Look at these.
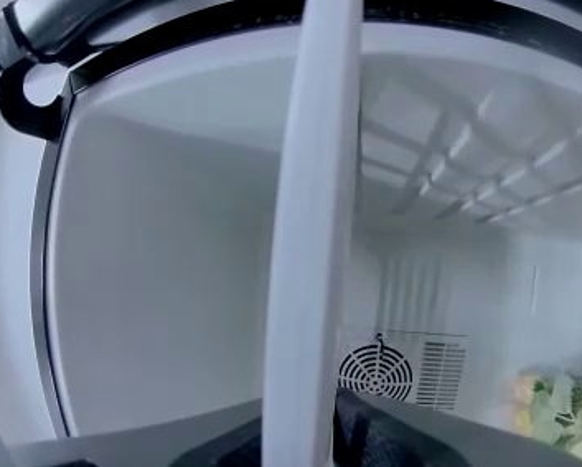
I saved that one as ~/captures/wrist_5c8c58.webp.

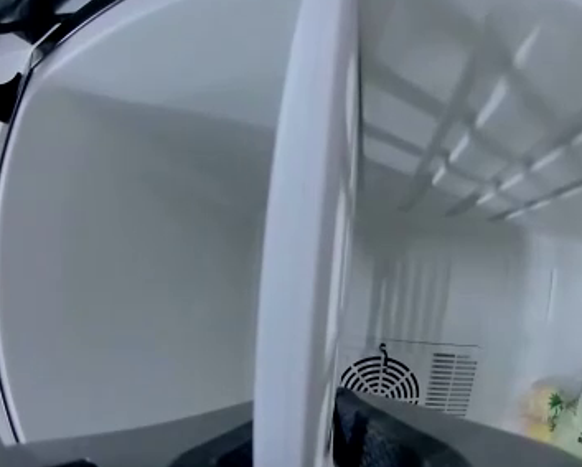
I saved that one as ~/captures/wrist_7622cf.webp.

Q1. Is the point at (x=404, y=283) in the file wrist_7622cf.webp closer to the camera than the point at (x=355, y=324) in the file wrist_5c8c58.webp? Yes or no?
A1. yes

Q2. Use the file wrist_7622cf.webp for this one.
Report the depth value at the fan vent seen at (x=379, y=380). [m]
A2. 0.178

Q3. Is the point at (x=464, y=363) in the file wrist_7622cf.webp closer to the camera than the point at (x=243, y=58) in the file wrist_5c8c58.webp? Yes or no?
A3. no

